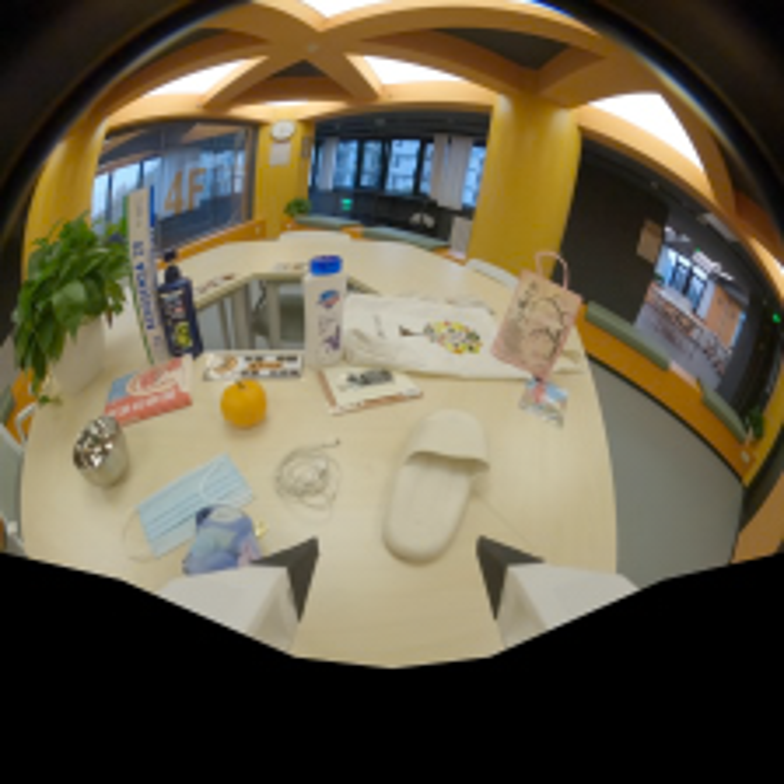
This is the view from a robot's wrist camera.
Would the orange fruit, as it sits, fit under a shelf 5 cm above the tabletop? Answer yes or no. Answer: No
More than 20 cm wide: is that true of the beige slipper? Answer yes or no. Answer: No
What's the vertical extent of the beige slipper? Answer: In this pose, the height of the beige slipper is 5.2 cm.
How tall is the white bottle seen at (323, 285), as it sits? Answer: The white bottle seen at (323, 285) stands 19.6 cm high.
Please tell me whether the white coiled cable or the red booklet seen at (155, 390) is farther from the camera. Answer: Comparing the white coiled cable with the red booklet seen at (155, 390), the object at greater depth is the red booklet.
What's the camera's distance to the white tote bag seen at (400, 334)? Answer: The distance from the camera to the white tote bag seen at (400, 334) is 68.0 cm.
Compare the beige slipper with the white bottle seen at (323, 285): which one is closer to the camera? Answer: Depth-wise, of the beige slipper and the white bottle seen at (323, 285), the nearer is the beige slipper.
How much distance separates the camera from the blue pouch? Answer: The picture puts the blue pouch at a depth of 23.3 cm.
